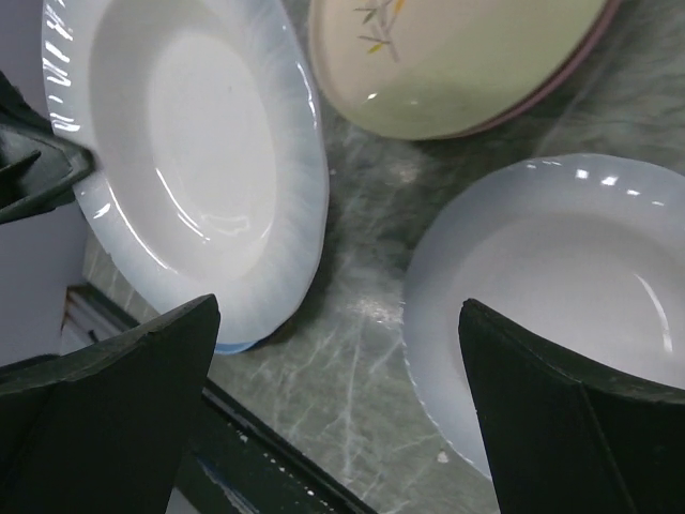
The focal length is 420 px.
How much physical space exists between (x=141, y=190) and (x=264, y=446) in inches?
11.18

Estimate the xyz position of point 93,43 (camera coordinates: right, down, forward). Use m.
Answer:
(-0.133, -0.110, 0.215)

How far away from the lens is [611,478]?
2.46 inches

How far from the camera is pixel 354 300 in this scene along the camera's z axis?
353mm

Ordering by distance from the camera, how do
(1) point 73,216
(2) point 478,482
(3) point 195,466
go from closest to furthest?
(2) point 478,482 → (3) point 195,466 → (1) point 73,216

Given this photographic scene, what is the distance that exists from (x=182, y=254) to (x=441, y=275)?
0.15 meters

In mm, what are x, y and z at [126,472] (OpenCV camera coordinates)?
(-49, 48, 91)

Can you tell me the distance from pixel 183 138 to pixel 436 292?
172 millimetres

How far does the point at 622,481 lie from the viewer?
61mm

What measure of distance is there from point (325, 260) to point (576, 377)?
30.3cm

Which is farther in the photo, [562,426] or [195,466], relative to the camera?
[195,466]

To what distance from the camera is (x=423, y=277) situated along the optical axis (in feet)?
0.85

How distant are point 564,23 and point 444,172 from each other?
115mm

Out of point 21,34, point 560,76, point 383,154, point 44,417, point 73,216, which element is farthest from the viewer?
point 73,216

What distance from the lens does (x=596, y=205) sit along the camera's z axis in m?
0.21

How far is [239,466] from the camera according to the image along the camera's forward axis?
0.43m

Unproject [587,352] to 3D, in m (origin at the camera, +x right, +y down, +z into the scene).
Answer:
(0.127, 0.053, 0.225)

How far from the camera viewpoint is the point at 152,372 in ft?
0.33

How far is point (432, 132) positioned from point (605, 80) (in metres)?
0.10

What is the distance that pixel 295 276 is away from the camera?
18.0 cm

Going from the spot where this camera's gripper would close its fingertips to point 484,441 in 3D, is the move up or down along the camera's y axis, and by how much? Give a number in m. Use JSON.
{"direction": "down", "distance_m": 0.035}

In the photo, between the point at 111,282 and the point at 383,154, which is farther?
the point at 111,282

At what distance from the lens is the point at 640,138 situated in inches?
9.19

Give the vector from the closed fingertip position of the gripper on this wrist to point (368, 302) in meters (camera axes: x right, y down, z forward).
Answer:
(0.020, 0.020, 0.195)

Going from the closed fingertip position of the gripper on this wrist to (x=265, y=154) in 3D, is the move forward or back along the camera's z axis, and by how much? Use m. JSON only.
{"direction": "forward", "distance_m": 0.038}

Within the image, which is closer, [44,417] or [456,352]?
[44,417]

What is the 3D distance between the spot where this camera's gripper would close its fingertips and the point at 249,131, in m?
0.10
